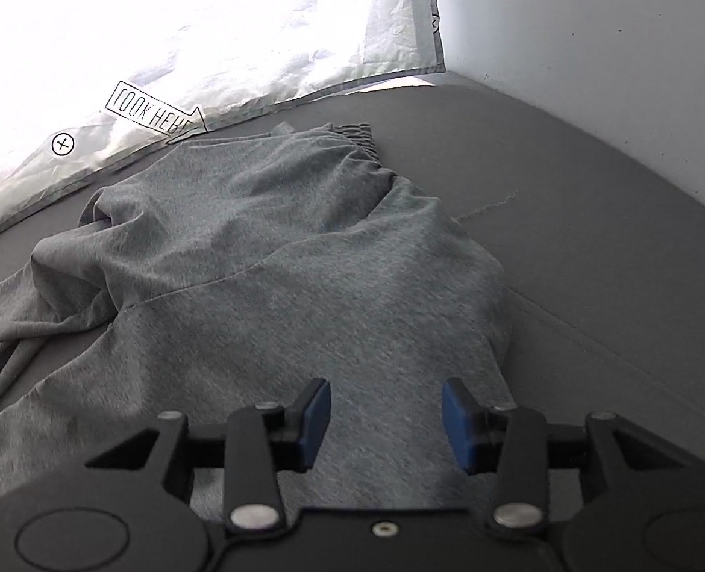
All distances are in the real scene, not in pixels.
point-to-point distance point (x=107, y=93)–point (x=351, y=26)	12.4in
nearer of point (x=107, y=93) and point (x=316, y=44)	Point (x=107, y=93)
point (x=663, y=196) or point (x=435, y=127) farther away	Point (x=435, y=127)
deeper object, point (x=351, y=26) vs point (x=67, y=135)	Point (x=351, y=26)
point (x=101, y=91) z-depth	16.9in
